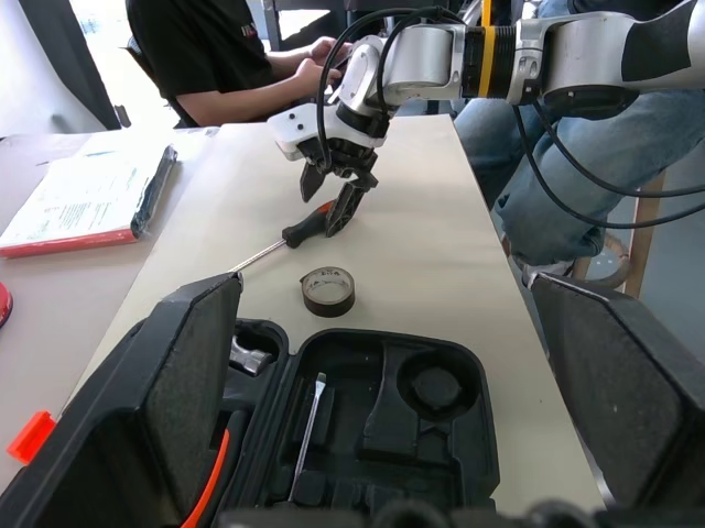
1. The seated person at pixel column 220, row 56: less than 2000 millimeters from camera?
yes
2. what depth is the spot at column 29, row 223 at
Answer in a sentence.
The depth of the spot at column 29, row 223 is 484 millimeters.
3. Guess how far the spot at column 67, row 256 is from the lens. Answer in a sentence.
The range from the camera to the spot at column 67, row 256 is 451 millimeters.
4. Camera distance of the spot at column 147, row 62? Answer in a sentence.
From where the picture was taken, the spot at column 147, row 62 is about 1039 millimeters away.
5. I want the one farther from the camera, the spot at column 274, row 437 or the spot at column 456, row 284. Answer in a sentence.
From the camera's viewpoint, the farther of the spot at column 274, row 437 and the spot at column 456, row 284 is the spot at column 456, row 284.
